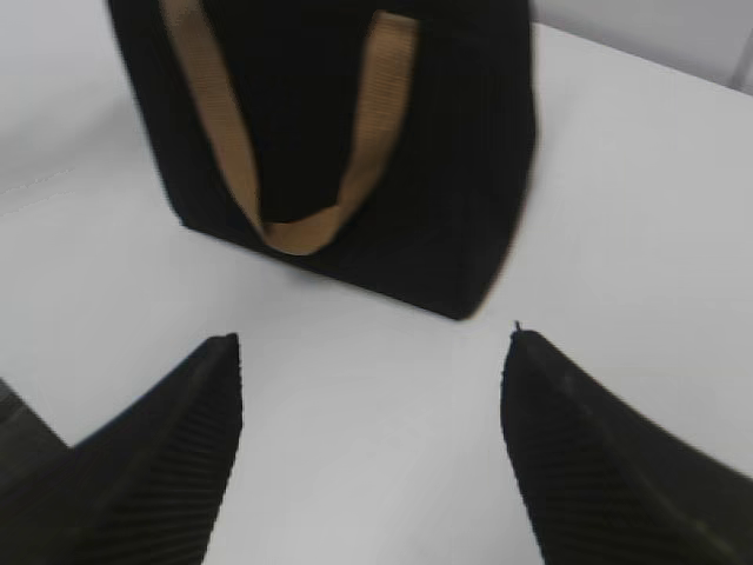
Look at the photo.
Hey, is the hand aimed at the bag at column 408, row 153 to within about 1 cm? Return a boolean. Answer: False
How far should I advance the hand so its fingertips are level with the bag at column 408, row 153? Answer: Around 0.202 m
